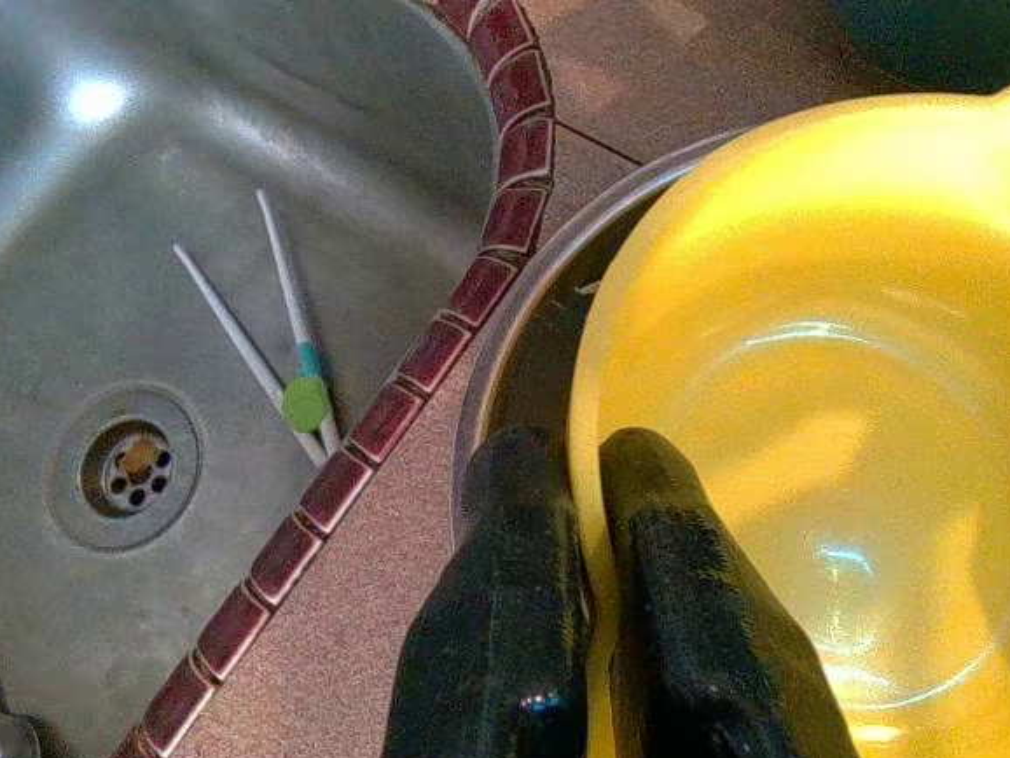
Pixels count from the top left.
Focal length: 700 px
**Question:** If the camera were level and pointing due south, would the drain be toward the west or east?
**Answer:** east

**Question:** Swinging the camera to the left, is the yellow scalloped plastic bowl located at (837, 313) lost from view later or earlier than the middle of the current shot?
**Answer:** earlier

